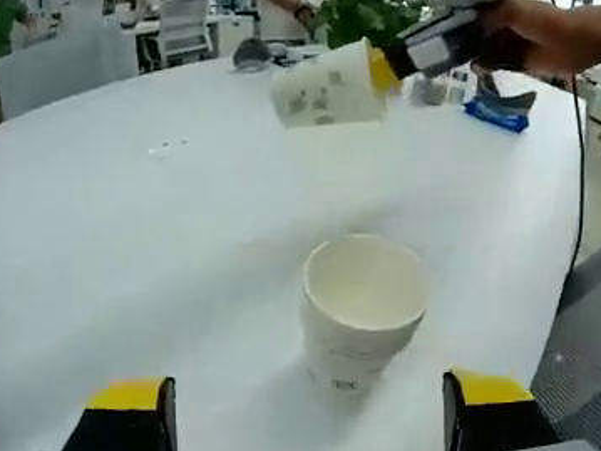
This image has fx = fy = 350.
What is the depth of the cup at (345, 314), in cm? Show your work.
Physical span ≈ 6.8 cm
Edge pixels: (302, 314), (424, 314)
Span in pixels = 424 − 302 = 122 px
Distance = focal length × physical span ÷ span in pixels = 350 × 6.8 ÷ 122 = 19.5 cm
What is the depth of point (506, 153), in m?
0.62
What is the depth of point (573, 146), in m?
0.72
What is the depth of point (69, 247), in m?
0.35
